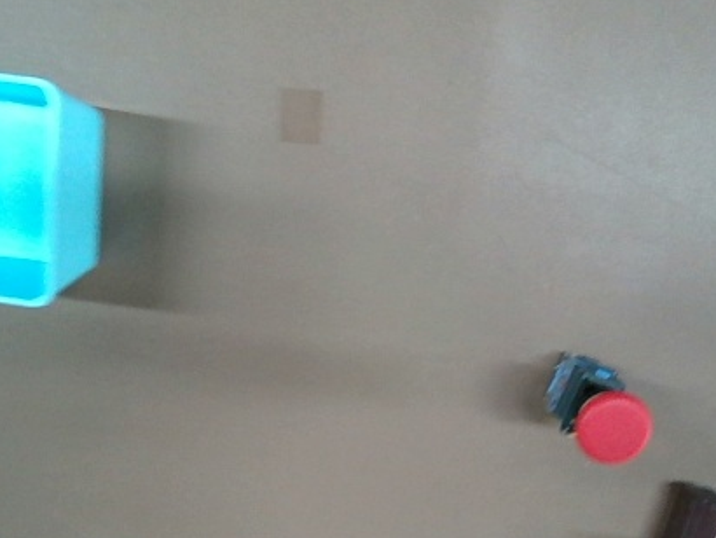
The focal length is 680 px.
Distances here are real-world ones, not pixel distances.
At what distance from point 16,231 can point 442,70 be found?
0.265 metres

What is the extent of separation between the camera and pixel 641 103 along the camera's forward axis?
37.9 cm

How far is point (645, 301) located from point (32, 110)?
372mm

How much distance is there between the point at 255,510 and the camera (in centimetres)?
42.6

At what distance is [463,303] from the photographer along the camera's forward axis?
15.79 inches

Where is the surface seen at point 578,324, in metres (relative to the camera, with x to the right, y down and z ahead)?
(0.133, 0.033, 0.400)

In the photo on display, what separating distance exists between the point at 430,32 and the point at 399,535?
305mm

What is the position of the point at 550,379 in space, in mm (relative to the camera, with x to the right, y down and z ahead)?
(118, 68, 405)

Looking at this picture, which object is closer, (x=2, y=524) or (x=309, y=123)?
(x=309, y=123)

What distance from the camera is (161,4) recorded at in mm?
381

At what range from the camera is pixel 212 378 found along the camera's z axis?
1.358ft

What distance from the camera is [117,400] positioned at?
0.418 meters

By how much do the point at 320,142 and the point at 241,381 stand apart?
15.1 cm

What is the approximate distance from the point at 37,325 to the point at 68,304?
0.080 ft

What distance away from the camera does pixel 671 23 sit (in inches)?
14.66

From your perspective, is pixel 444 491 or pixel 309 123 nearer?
pixel 309 123

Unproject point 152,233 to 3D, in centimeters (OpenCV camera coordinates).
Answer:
(-12.0, -2.0, 40.1)

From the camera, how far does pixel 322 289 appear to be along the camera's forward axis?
1.322 feet

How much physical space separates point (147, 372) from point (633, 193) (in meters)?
0.308

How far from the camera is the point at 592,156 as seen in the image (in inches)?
15.16
